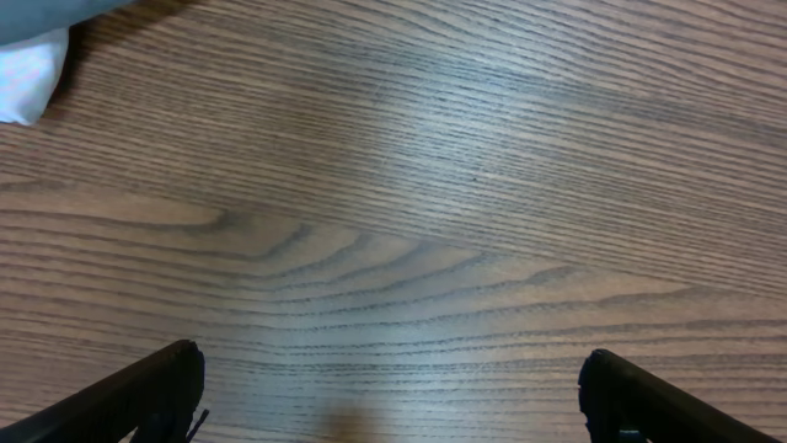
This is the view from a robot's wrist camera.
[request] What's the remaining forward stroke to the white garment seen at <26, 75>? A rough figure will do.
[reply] 4 inches
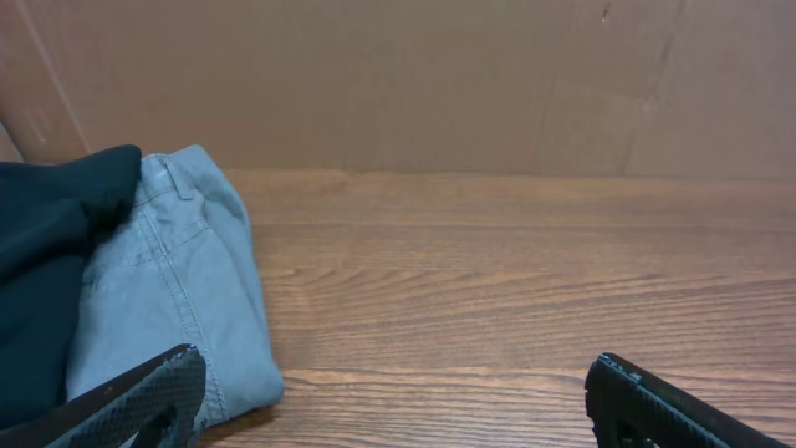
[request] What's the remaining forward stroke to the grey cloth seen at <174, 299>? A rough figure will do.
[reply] 6 inches
